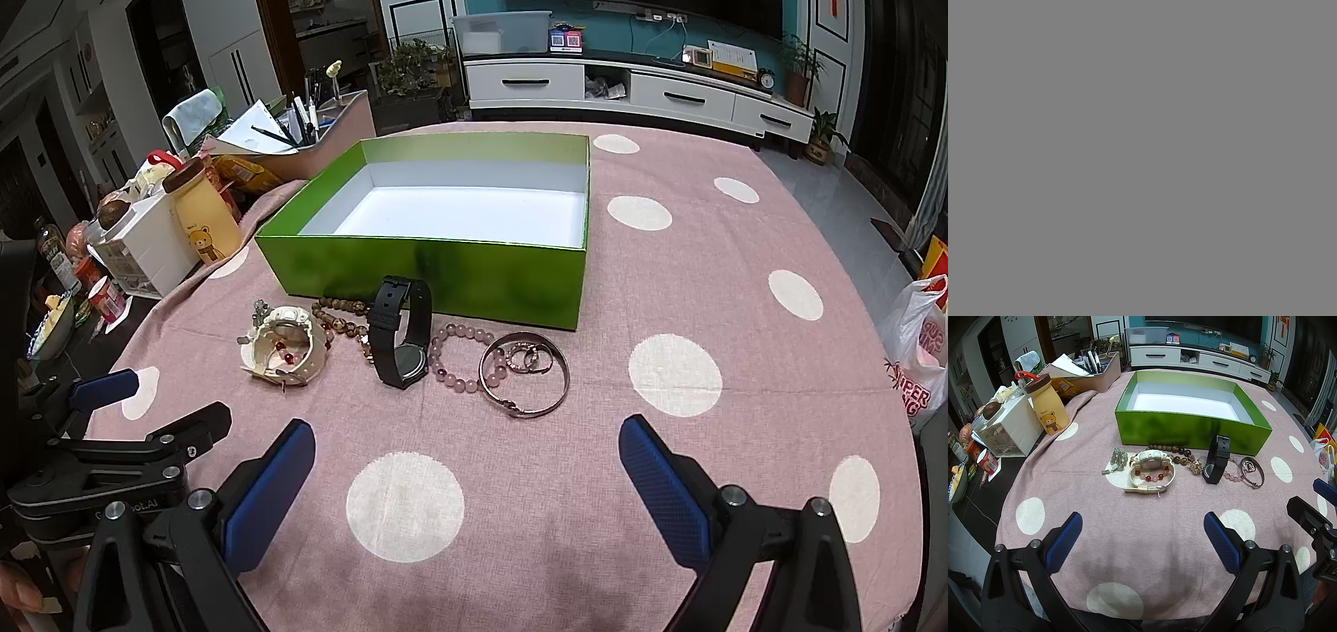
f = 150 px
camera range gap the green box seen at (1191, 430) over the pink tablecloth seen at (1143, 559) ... 6.2 cm
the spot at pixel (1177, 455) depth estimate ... 25.2 cm
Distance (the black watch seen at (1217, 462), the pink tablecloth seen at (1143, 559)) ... 15.9 cm
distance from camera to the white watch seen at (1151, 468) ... 23.2 cm
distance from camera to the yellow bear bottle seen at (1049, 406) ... 25.8 cm
